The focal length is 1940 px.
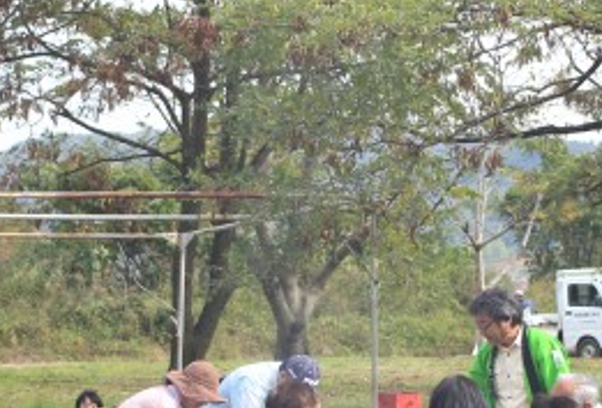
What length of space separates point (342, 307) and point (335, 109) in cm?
2903

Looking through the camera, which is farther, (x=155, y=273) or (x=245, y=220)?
(x=155, y=273)

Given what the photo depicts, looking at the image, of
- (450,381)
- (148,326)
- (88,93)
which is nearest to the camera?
(450,381)

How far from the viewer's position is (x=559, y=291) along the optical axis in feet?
134

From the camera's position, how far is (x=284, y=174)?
1513 centimetres

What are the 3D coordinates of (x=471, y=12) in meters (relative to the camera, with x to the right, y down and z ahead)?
(1.13, -1.27, 12.92)

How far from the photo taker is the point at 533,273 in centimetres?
5099

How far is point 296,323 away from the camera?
19701 millimetres

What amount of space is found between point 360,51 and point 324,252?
292 cm

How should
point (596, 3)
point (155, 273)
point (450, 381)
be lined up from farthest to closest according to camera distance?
point (155, 273) > point (596, 3) > point (450, 381)

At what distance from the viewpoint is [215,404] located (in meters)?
10.7

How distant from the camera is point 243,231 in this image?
64.0ft

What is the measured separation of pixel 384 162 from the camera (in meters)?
13.5

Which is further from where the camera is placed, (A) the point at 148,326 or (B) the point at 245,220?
(A) the point at 148,326

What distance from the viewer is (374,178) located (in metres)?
13.5

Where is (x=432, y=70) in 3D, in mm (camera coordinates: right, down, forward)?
(887, -902, 13111)

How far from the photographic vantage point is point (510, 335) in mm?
9378

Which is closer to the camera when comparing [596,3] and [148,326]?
[596,3]

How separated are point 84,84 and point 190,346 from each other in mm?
3042

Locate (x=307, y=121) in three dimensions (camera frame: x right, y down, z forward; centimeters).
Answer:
(5, -59, 1381)

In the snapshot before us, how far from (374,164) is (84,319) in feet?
86.9

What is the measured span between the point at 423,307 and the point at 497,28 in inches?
1192

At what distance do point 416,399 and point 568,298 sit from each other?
28.8 metres
